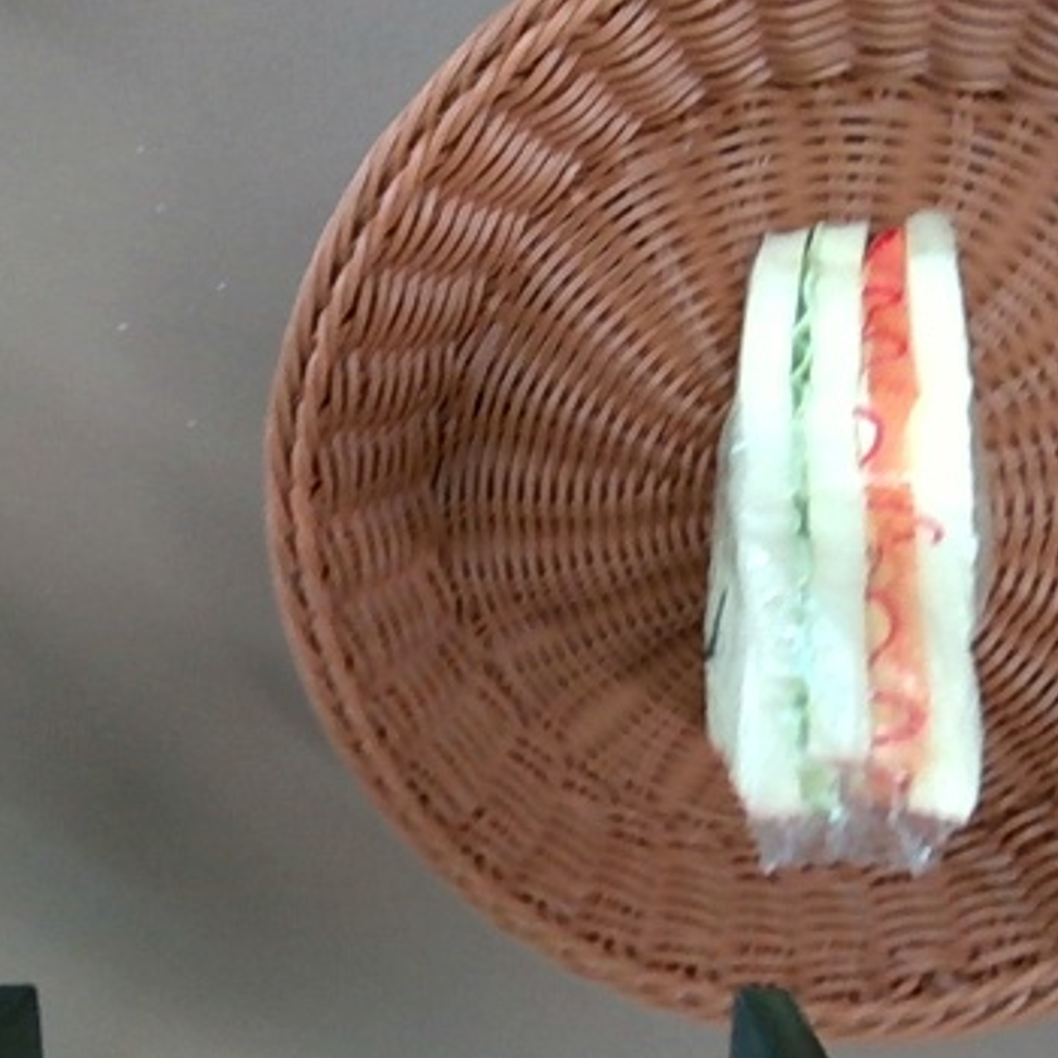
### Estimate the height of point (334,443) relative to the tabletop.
roughly 4.6cm

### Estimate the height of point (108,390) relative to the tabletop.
roughly 0.0cm

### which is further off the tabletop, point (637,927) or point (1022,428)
point (637,927)

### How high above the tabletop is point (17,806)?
roughly 0.0cm

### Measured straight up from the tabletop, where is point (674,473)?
roughly 1.8cm

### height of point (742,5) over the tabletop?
roughly 4.0cm

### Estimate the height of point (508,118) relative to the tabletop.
roughly 4.4cm

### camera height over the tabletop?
roughly 34.8cm

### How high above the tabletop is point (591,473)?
roughly 1.5cm

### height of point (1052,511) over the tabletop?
roughly 2.0cm

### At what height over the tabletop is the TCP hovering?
roughly 21.5cm

